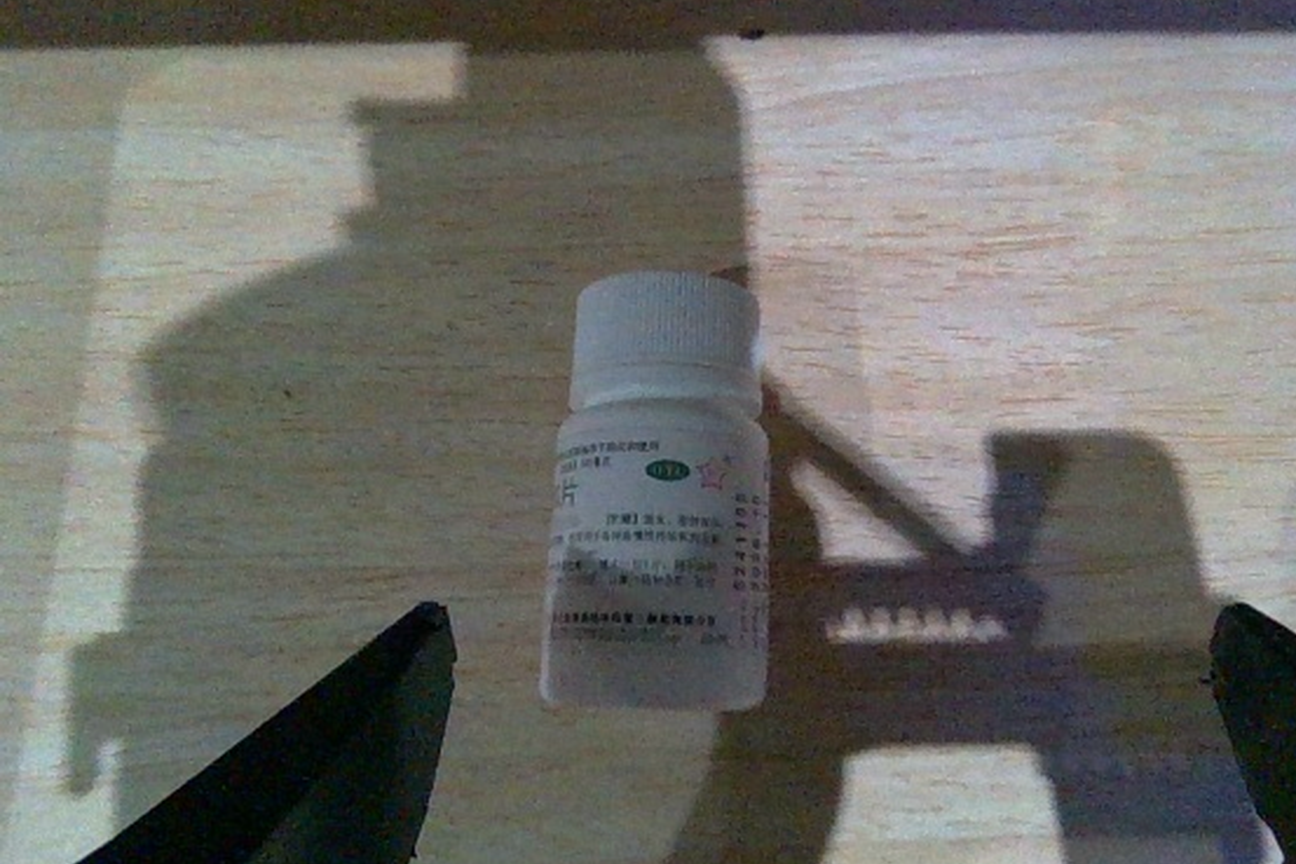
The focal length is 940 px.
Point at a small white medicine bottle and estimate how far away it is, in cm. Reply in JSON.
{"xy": [659, 502], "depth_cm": 11.8}
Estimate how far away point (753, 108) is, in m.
0.16
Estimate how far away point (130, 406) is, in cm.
15.1
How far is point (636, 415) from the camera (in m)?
0.12
